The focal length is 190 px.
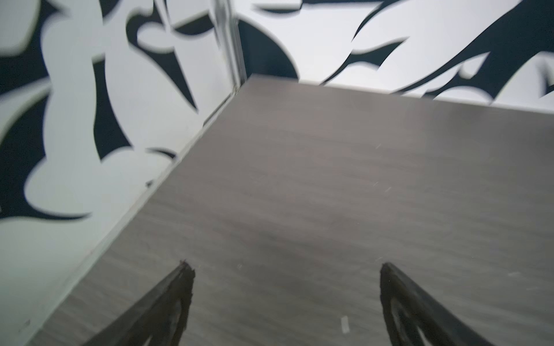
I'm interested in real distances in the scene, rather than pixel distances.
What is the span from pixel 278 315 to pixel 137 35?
358 mm

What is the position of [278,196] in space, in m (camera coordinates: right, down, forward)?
(-0.007, 0.036, 0.238)

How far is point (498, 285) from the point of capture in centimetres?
16.9

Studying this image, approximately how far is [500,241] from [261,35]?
1.585 feet

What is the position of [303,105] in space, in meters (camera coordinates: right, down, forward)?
(0.037, -0.109, 0.374)

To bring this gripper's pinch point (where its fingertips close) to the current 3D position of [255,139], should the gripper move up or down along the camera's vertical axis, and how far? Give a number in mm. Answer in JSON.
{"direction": "up", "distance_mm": 90}

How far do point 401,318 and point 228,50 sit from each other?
49.8cm

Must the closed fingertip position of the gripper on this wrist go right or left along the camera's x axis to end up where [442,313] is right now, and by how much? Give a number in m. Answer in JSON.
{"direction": "right", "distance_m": 0.049}

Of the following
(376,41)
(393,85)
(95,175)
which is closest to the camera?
(95,175)

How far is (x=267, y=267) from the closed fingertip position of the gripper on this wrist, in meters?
0.101

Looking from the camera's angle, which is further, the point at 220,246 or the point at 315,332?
the point at 220,246

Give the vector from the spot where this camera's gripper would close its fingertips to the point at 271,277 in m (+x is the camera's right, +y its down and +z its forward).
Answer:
(-0.011, 0.046, 0.086)

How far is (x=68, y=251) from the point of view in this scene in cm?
23.3

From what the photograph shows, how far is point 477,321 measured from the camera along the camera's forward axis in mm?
154

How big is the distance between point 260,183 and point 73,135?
0.217 m

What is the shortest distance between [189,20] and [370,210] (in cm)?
40.6

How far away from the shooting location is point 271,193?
0.242 m

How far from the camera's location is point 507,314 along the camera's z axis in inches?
6.17

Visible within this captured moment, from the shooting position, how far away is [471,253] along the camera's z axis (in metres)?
0.187

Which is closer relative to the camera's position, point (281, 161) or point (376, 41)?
point (281, 161)

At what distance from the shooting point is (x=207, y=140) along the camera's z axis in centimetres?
31.2

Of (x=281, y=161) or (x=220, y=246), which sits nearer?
(x=220, y=246)

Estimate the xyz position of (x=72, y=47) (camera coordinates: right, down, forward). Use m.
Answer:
(-0.224, -0.116, 0.204)

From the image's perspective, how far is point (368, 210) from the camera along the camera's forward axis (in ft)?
0.726

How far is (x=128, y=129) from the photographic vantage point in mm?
274

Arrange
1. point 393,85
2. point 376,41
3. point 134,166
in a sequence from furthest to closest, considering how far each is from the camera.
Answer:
point 393,85 → point 376,41 → point 134,166

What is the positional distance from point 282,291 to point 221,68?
0.439 metres
